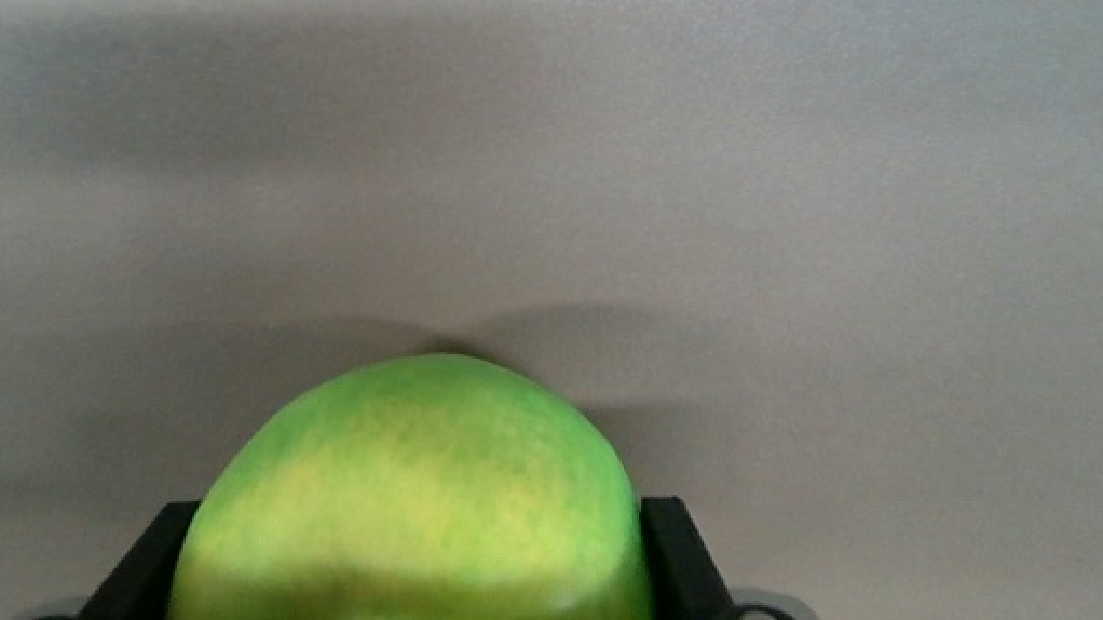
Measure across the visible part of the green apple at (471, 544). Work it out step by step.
Physical span ~ 6.6 cm
Edges: (186, 544), (639, 544)
Span in the image = 639 - 186 = 453 px
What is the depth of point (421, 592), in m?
0.107
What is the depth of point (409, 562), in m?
0.107
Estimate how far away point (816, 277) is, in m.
0.171
